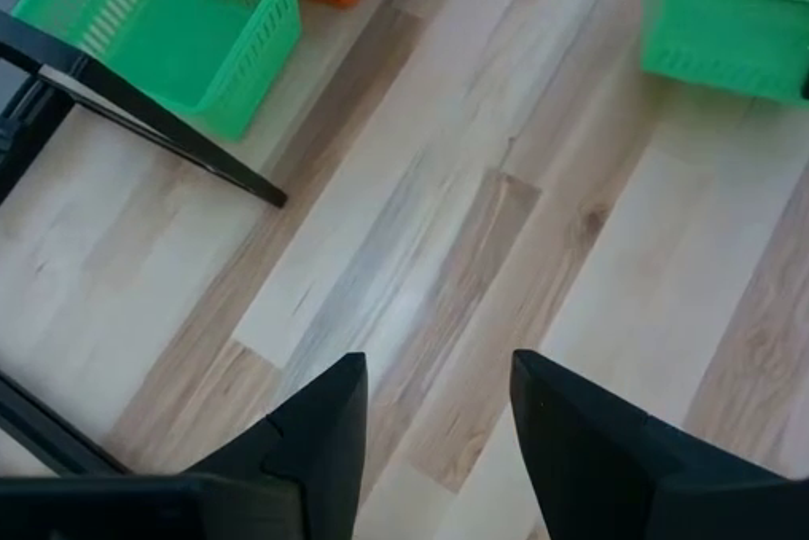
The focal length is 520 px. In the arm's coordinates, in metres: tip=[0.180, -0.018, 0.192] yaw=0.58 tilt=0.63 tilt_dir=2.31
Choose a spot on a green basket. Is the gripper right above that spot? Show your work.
Green basket: at (199, 46)
Spot straight below the gripper: (450, 410)
Error right in the picture ~ -0.166 m
Error up in the picture ~ 0.247 m
Picture right, in the arm's axes = (cos(yaw), sin(yaw)) = (cos(0.58), sin(0.58)) = (0.836, 0.548)
Picture up, in the arm's axes = (-sin(yaw), cos(yaw)) = (-0.548, 0.836)
Move = error right * picture right + error up * picture up = -0.166 * (0.836, 0.548) + 0.247 * (-0.548, 0.836) = (-0.274, 0.116) m
Goal = tip + move = (0.180, -0.018) + (-0.274, 0.116) = (-0.094, 0.098) m
Distance to move = sqrt((-0.274)**2 + 0.116**2) = 0.298 m
Lined up (within 0.02 m)? 0.298 >= 0.02, so no
